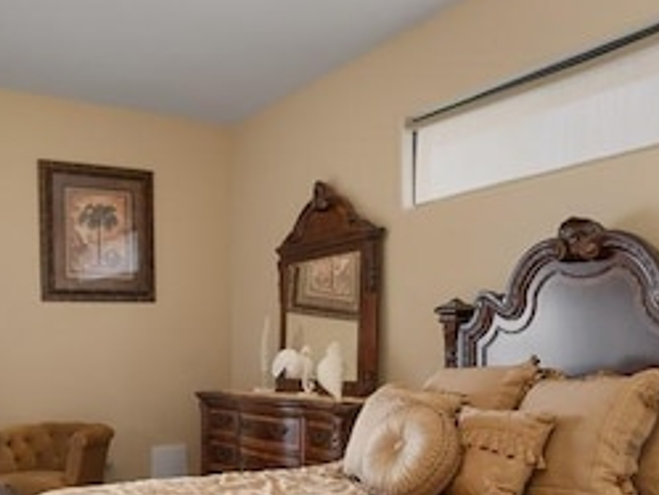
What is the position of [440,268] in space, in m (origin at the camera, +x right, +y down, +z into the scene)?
(0.58, 0.13, 4.01)

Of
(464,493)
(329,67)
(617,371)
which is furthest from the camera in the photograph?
(329,67)

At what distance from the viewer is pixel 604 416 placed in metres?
2.39

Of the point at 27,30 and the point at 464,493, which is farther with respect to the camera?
the point at 27,30

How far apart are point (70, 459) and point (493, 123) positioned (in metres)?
3.17

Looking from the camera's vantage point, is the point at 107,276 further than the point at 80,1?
Yes

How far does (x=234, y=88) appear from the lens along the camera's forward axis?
5353 millimetres

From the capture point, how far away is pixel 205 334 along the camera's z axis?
5922mm

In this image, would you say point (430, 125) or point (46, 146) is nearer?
point (430, 125)

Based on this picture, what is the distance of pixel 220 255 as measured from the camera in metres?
6.05

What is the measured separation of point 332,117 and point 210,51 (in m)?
0.83

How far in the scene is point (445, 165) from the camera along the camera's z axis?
410cm

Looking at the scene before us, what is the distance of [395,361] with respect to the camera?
422cm

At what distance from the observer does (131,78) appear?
5.16m

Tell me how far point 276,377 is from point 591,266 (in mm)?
2374

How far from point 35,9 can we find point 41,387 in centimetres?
247

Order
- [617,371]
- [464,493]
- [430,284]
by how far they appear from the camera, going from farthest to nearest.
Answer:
[430,284] > [617,371] > [464,493]

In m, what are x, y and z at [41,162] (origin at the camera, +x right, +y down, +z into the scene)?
(-1.99, -0.56, 5.42)

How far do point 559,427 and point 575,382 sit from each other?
232 millimetres

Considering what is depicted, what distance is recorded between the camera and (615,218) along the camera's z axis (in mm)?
3165

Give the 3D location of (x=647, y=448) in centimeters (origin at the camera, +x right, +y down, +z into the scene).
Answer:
(104, 66, 243)

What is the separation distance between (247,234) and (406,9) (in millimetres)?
2305

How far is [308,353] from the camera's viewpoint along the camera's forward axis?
495 centimetres
